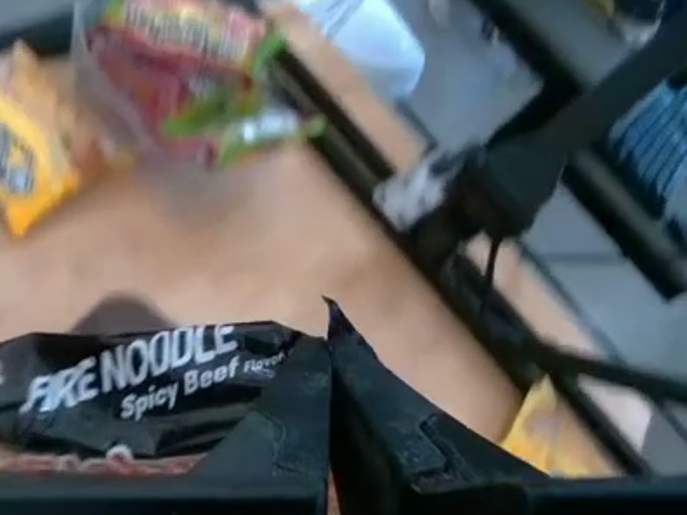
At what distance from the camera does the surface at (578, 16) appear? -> That's 956 millimetres.
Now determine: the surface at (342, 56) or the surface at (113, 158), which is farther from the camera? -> The surface at (342, 56) lies farther out.
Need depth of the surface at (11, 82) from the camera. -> 426 millimetres or so.
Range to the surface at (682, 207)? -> That's 938 millimetres.
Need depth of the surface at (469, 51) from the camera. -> Somewhere near 3167 millimetres.
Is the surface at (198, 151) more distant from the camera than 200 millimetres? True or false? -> True.
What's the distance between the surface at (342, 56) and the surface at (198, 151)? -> That's roughly 417 millimetres.
